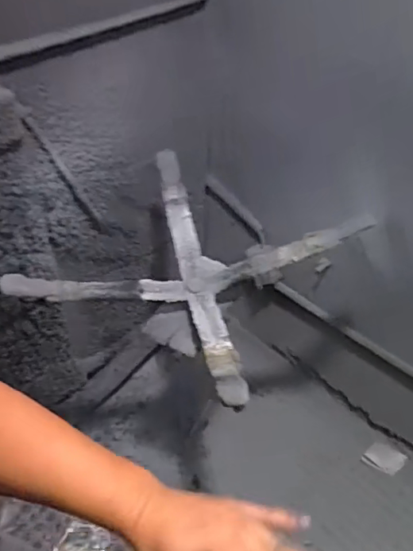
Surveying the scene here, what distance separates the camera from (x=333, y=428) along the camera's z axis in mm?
1654

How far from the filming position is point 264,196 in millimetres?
1499

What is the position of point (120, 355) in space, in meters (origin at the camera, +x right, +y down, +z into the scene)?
(-0.296, 0.275, 1.769)

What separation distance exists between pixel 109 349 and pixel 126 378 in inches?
4.56

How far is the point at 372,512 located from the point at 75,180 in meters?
1.306

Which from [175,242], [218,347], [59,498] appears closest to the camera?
[59,498]

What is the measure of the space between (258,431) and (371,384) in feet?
1.336

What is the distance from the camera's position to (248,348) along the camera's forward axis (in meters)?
1.866

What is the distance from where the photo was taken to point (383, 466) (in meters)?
1.576

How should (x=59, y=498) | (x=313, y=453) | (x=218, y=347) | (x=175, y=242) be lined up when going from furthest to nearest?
1. (x=313, y=453)
2. (x=175, y=242)
3. (x=218, y=347)
4. (x=59, y=498)

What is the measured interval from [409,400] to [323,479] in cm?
37.3

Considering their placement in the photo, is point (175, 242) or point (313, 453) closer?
point (175, 242)

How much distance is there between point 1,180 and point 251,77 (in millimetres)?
544

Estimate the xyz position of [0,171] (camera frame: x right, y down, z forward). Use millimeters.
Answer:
(-406, -202, 1056)

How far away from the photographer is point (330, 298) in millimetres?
1522

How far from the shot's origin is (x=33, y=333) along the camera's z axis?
1.377m

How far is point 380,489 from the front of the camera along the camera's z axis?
1.569 m

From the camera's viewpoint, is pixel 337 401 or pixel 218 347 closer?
pixel 218 347

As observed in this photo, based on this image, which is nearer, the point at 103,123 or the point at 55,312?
the point at 103,123

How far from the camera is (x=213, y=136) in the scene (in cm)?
140.5

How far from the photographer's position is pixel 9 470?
1.349 feet

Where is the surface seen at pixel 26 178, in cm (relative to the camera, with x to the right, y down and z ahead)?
(-37.8, -20.0, 112.5)

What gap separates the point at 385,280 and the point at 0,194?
0.972 meters
